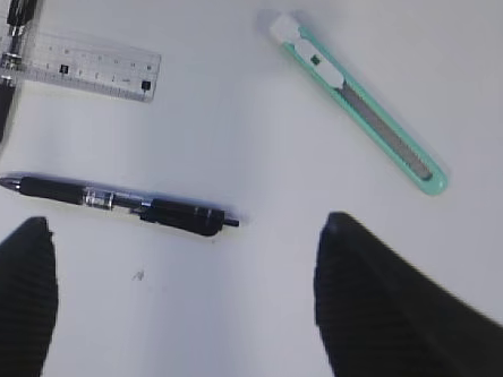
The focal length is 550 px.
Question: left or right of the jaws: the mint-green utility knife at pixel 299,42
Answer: right

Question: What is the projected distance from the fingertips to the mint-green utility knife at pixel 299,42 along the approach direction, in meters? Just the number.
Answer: 0.193

